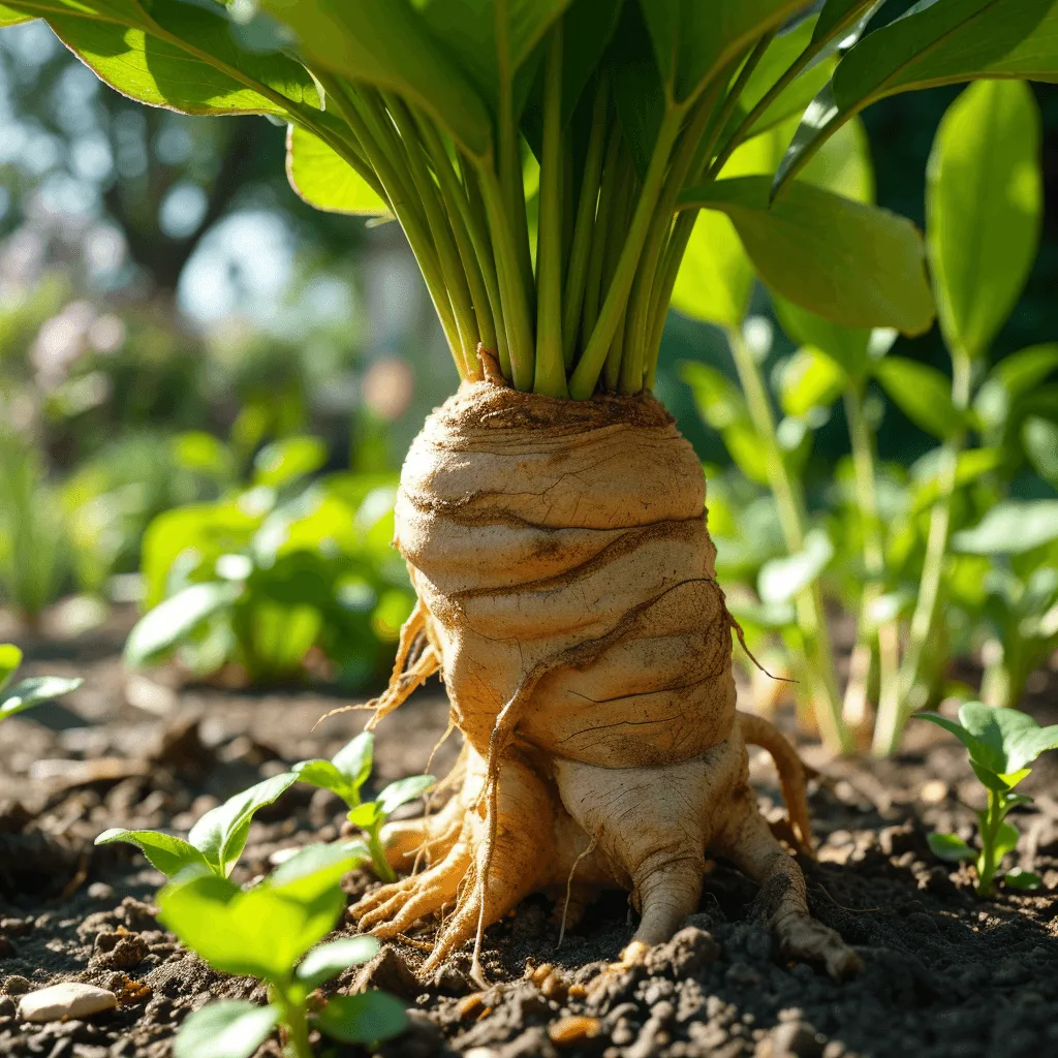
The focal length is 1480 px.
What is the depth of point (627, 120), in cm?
39.6
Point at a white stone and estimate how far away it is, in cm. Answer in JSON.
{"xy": [66, 1002], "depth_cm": 37.6}
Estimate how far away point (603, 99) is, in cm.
40.3
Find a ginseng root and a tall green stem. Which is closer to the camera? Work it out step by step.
Ginseng root: at (577, 678), depth ≈ 40.0 cm
Tall green stem: at (795, 542), depth ≈ 67.2 cm
Comparison: 40.0 < 67.2
Closer: ginseng root
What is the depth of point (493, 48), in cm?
35.7
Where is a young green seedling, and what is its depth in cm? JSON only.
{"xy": [206, 833], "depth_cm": 38.6}
